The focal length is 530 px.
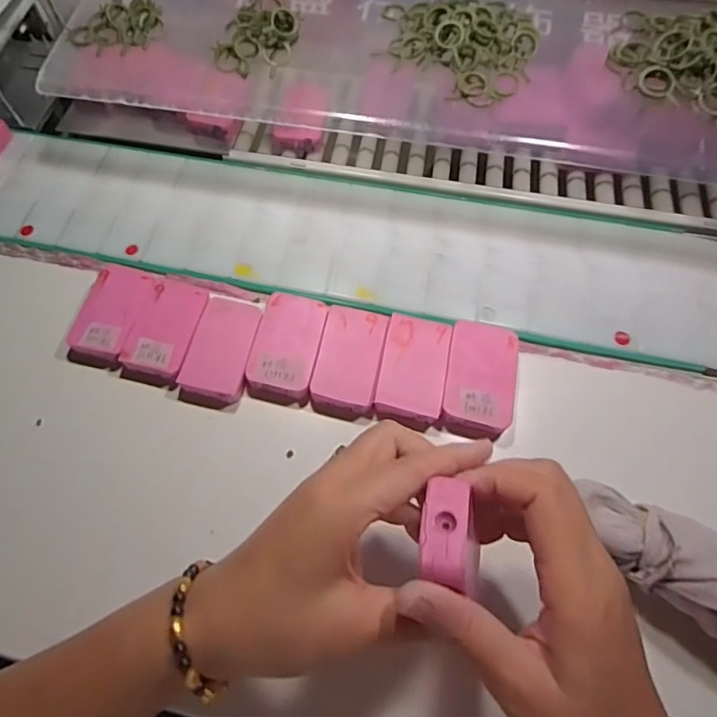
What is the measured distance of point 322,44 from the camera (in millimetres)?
380

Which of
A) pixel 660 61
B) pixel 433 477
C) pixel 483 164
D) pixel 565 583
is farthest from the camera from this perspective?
pixel 483 164

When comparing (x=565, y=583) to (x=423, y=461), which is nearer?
(x=565, y=583)

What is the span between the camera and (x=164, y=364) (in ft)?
1.20

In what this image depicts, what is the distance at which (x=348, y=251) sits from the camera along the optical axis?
41.5 cm

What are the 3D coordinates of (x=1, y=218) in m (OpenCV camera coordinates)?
(-0.302, -0.119, 0.408)

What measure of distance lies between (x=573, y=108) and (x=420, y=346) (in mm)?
250

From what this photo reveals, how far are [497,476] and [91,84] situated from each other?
39.0 centimetres

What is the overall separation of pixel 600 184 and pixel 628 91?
0.10m

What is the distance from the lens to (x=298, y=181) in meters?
0.44

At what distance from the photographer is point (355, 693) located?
12.77 inches

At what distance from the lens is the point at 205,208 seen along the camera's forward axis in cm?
42.6

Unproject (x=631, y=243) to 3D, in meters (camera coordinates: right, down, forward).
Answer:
(0.212, -0.094, 0.427)

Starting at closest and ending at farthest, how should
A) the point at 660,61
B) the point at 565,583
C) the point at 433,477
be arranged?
the point at 565,583
the point at 433,477
the point at 660,61

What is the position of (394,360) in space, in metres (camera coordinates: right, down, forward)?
(0.024, -0.002, 0.378)

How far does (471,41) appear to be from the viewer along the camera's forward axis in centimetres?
36.3

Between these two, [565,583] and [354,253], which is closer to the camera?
[565,583]

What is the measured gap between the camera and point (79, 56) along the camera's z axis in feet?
1.20

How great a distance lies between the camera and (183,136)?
47.3cm

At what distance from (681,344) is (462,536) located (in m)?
0.26

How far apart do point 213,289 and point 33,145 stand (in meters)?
0.24

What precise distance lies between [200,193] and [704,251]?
0.41 m

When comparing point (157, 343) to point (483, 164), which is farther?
point (483, 164)
